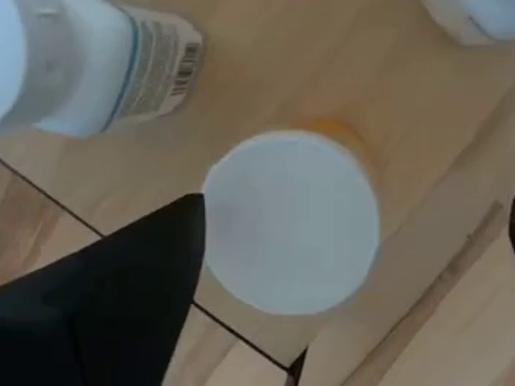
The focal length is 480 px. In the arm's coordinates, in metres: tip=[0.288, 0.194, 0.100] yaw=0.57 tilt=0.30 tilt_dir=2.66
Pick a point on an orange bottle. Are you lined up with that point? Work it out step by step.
Orange bottle: at (290, 220)
Where the gripper would land: (368, 222)
Error right in the image ≈ -0.017 m
Error up in the image ≈ 0.001 m
Image right, in the arm's axes = (cos(yaw), sin(yaw)) = (cos(0.57), sin(0.57)) = (0.842, 0.540)
Image up, in the arm's axes = (-sin(yaw), cos(yaw)) = (-0.540, 0.842)
Move = error right · image right + error up · image up = -0.017 · (0.842, 0.540) + 0.001 · (-0.540, 0.842) = (-0.015, -0.008) m
Goal = tip + move = (0.288, 0.194) + (-0.015, -0.008) = (0.273, 0.186) m
Distance to move = √((-0.015)² + (-0.008)²) = 0.017 m
Lined up (within 0.02 m)? 0.017 < 0.02, so yes
